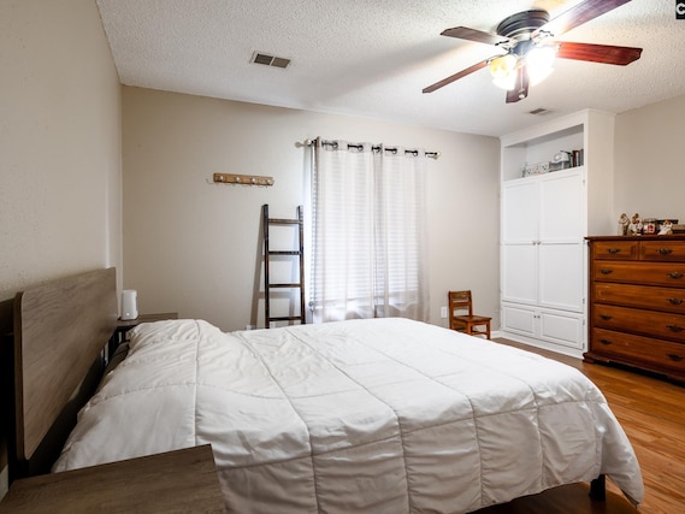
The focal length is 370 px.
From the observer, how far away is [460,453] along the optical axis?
1281mm

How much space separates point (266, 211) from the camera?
3.40m

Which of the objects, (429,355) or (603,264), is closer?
(429,355)

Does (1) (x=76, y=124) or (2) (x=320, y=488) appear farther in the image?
(1) (x=76, y=124)

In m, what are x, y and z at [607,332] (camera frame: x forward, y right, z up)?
(3.61, 2.47, -0.71)

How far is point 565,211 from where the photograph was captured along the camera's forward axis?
4.02 metres

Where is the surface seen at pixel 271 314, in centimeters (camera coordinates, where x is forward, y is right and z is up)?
(347, -67, -54)

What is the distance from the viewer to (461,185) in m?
4.45

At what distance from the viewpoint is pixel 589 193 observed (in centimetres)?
383

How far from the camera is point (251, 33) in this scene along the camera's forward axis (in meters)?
2.30

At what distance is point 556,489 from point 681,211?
3.06 metres

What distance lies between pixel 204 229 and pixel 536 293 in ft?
11.9

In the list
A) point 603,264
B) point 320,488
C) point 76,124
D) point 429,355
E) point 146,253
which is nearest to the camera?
point 320,488

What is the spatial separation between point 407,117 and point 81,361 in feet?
11.6

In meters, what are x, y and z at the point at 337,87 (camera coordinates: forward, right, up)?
(3.11, -0.04, 1.41)

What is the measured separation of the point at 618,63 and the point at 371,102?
1878 millimetres

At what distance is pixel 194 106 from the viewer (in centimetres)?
318

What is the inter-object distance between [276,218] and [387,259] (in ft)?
3.92

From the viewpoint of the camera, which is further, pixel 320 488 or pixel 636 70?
pixel 636 70

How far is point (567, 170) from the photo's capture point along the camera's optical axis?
13.1ft

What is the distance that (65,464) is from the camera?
33.5 inches

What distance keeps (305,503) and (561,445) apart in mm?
1024

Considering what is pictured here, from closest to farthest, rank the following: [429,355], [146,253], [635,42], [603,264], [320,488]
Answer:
[320,488] → [429,355] → [635,42] → [146,253] → [603,264]
